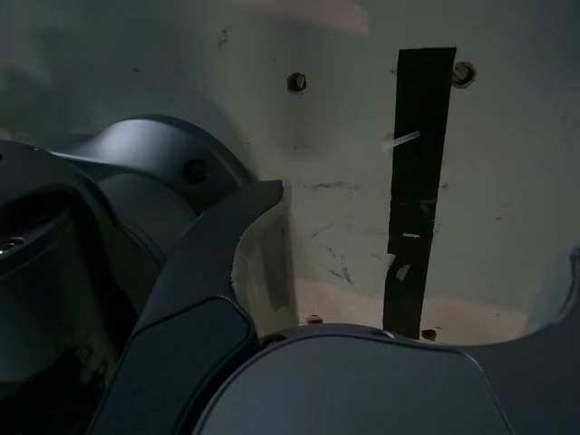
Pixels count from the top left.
Query: How far from the spot at pixel (300, 256) is the thin black tape strip located at (417, 190)?
[1] 194 mm
[2] 43 mm
[3] 117 mm
[4] 71 mm
Result: [4]
Query: Guess how far the thin black tape strip located at (417, 190) is from the lens.
[1] 307 mm
[2] 160 mm
Result: [2]
Query: what is distance of the spot at pixel (140, 69) to the camera
[1] 167 mm
[2] 242 mm
Result: [1]
Query: Which has more distance from the camera: the spot at pixel (529, 198) or the spot at pixel (188, 266)?
[1] the spot at pixel (529, 198)
[2] the spot at pixel (188, 266)
Result: [1]
Query: Is the spot at pixel (358, 192) out past 70 mm from the camera?
[1] No
[2] Yes
Result: [2]
